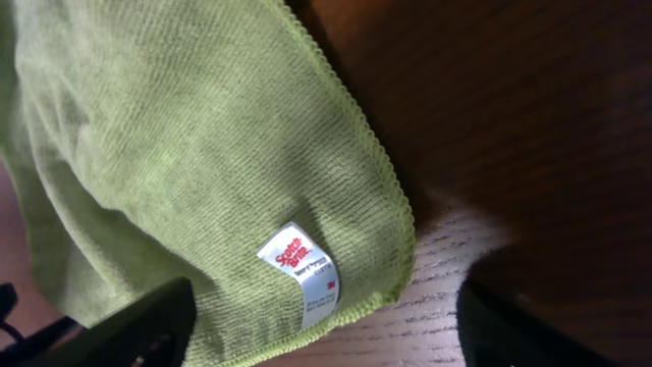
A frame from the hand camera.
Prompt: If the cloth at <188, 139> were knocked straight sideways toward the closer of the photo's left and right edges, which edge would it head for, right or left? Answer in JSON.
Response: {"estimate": "left"}

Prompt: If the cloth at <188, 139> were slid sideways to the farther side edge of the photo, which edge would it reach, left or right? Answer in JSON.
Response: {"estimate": "right"}

